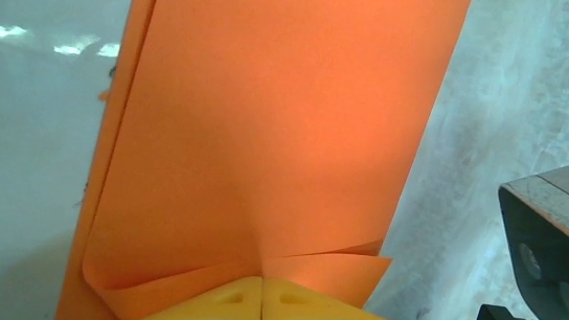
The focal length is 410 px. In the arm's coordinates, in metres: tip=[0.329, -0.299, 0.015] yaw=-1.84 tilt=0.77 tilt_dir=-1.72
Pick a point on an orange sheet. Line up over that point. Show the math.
Orange sheet: pixel (301, 14)
Spot straight below the gripper: (257, 292)
Error right in the image ≈ 0.011 m
Error up in the image ≈ 0.061 m
Image right, in the arm's axes = (cos(yaw), sin(yaw)) = (cos(-1.84), sin(-1.84)) = (-0.266, -0.964)
Image up, in the arm's axes = (-sin(yaw), cos(yaw)) = (0.964, -0.266)
Move = error right · image right + error up · image up = 0.011 · (-0.266, -0.964) + 0.061 · (0.964, -0.266) = (0.056, -0.027) m
New position = tip + move = (0.329, -0.299) + (0.056, -0.027) = (0.385, -0.326) m
Distance to move = √(0.056² + (-0.027)²) = 0.062 m
Already lined up (within 0.02 m)? 0.062 ≥ 0.02, so no
